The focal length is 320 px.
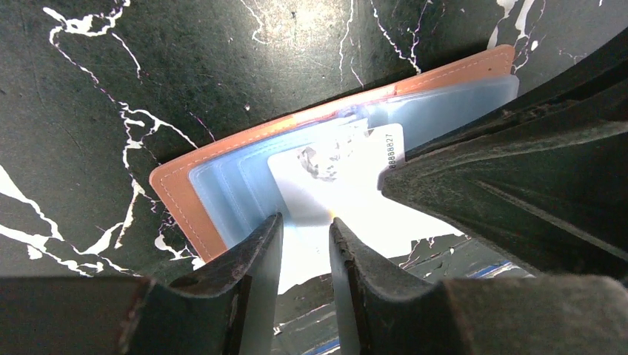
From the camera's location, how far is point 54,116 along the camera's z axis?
97mm

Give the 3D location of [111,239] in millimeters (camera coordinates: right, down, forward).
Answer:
(-81, 24, 131)

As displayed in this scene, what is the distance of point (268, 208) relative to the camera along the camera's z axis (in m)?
0.140

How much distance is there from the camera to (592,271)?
98mm

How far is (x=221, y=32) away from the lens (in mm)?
99

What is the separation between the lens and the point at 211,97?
110 millimetres

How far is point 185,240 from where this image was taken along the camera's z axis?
0.145m

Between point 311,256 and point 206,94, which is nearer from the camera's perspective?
point 206,94

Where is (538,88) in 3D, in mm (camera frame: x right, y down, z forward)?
(77, -31, 105)

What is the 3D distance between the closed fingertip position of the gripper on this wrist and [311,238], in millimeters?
15

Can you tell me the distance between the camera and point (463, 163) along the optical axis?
10.8 cm

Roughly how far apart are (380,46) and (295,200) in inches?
2.81

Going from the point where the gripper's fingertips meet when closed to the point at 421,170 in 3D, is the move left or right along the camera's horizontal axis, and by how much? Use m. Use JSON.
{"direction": "right", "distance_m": 0.044}

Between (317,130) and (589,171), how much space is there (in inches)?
3.34

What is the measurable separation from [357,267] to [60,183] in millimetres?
104

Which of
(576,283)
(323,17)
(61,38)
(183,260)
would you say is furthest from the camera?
(183,260)

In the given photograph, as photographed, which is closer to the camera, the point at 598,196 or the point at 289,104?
the point at 598,196

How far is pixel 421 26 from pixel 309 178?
73mm

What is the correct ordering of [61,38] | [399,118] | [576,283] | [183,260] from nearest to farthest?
1. [576,283]
2. [61,38]
3. [399,118]
4. [183,260]

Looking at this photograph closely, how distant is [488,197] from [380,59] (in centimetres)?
6.5

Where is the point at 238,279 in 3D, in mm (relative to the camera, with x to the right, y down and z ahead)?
(-16, 22, 72)

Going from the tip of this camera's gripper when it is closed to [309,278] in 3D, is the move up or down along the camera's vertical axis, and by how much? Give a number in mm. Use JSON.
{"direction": "down", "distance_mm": 38}

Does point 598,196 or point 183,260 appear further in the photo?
point 183,260

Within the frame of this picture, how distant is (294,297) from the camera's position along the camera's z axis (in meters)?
0.207

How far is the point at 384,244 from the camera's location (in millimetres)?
173

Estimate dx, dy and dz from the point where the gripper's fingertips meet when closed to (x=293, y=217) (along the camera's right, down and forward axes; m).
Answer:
(-0.004, -0.001, -0.001)

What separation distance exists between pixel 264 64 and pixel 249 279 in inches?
2.85
